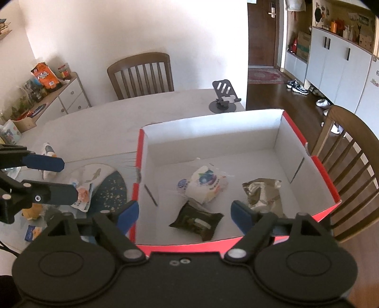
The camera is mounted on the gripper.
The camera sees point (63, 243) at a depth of 5.4 cm.
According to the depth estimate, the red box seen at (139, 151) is 27.4 cm from the camera.
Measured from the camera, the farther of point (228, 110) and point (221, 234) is point (228, 110).
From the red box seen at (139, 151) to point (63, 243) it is 22.6 cm.
